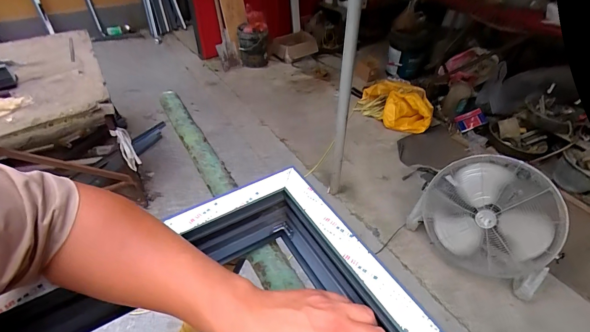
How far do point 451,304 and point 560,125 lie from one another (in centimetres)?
157.5

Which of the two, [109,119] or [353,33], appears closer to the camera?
[353,33]

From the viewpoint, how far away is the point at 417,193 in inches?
75.99

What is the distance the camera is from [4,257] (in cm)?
26.9

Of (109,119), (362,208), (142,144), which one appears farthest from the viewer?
(142,144)

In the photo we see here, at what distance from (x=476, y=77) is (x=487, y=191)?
4.448 ft

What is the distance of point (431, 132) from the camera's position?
2.321 m

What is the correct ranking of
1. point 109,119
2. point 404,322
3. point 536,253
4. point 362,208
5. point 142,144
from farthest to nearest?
point 142,144, point 362,208, point 109,119, point 536,253, point 404,322

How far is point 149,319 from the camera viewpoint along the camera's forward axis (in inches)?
55.91

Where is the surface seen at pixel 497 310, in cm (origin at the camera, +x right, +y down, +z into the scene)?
(89.3, 63.6, 138.9)

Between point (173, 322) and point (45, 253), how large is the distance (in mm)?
1306

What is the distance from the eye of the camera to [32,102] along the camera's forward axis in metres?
1.600

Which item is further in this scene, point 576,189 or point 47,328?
point 576,189

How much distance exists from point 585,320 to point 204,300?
1805mm

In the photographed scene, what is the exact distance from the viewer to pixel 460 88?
2539 millimetres

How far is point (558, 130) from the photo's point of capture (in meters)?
2.152

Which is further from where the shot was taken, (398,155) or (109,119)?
(398,155)

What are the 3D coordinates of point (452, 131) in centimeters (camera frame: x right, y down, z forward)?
(119.2, -25.9, 238.8)

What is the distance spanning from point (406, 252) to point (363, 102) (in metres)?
1.334

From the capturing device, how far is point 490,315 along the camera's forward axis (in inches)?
54.06

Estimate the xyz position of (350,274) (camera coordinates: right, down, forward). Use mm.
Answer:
(66, 128, 372)

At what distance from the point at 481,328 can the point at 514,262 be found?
1.060ft

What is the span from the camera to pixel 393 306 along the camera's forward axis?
0.336 m
